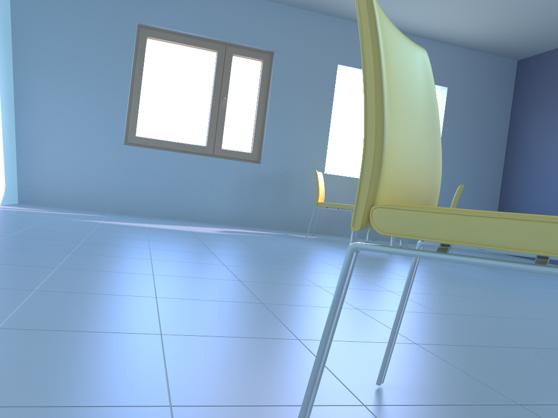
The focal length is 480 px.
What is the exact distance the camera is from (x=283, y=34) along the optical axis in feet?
17.6

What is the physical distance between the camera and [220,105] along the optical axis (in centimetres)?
528

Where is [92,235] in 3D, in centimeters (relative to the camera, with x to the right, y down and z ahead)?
(-113, 16, 294)

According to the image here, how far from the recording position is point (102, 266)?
6.43 feet

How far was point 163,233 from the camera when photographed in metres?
3.58

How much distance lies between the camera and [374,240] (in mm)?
5664

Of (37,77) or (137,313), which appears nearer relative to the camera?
(137,313)

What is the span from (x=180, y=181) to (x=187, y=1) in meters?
1.89

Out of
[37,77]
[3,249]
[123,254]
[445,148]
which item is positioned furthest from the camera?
[445,148]

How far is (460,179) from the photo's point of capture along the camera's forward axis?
611 centimetres

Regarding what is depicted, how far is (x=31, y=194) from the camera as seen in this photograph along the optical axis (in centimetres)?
476

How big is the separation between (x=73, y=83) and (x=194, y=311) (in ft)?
13.6

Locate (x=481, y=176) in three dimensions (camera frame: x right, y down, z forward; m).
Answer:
(2.60, -0.42, 6.19)

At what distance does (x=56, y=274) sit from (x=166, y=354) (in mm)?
869

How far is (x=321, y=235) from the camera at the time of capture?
5404mm

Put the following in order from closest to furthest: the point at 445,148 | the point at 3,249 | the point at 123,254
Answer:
the point at 3,249 → the point at 123,254 → the point at 445,148

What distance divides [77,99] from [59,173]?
76 centimetres

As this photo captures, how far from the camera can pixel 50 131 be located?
15.7ft

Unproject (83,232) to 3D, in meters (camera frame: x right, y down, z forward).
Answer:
(-1.22, 0.15, 3.02)

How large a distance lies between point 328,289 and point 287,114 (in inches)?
144

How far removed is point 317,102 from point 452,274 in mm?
2956

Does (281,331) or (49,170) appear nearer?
(281,331)
